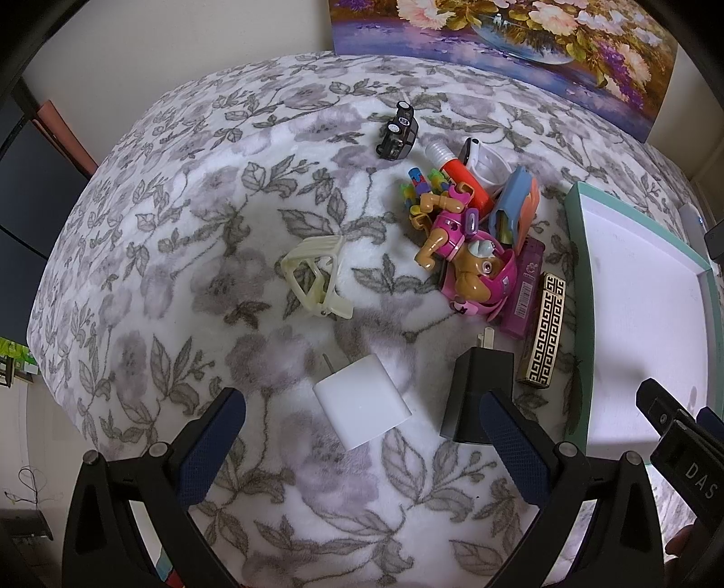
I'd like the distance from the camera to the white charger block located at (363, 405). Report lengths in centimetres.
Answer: Maybe 14.2 centimetres.
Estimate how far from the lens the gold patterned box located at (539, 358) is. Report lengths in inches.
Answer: 5.8 inches from the camera.
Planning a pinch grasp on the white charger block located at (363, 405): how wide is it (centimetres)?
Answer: Best guess: 4.0 centimetres.
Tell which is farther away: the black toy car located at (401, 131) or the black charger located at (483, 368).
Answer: The black toy car is more distant.
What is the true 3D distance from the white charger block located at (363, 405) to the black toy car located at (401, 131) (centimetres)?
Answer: Straight line: 21.4 centimetres.
